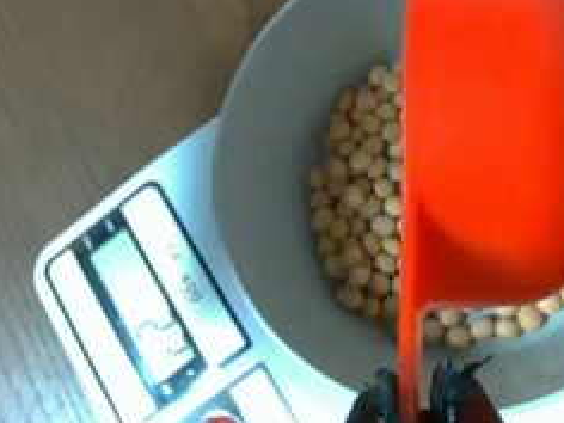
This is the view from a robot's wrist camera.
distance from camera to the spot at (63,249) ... 29.0 centimeters
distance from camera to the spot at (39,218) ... 31.3 centimeters
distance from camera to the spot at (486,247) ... 9.4 centimeters
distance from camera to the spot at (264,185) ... 21.6 centimeters
